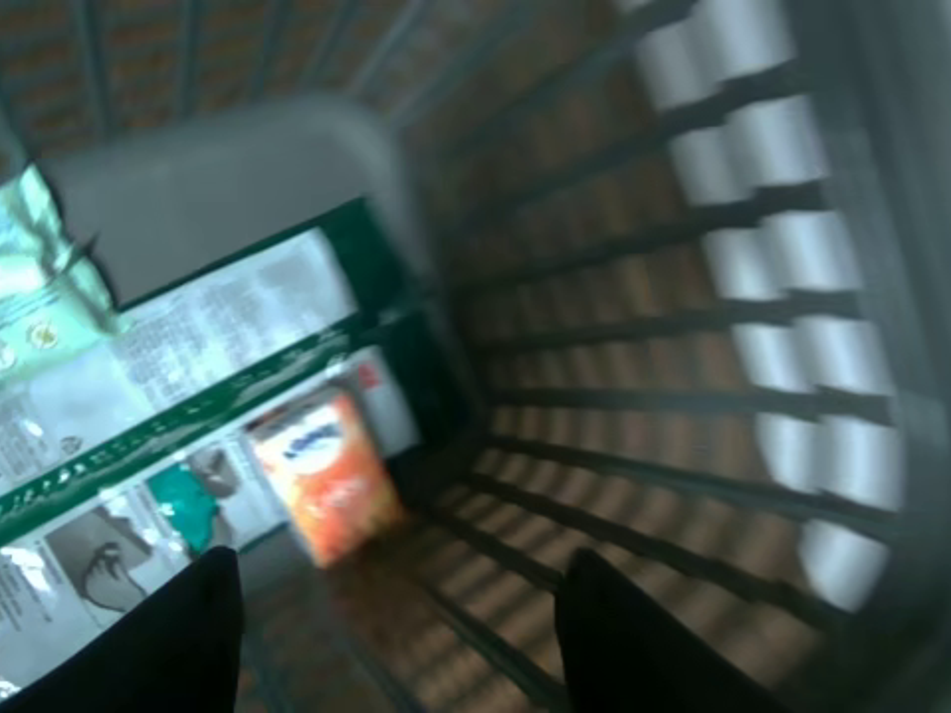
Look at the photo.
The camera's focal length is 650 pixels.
The actual length of the orange packet is close to 75 millimeters.
The estimated width of the orange packet is 52 millimeters.
The orange packet sits 308 millimeters from the camera.
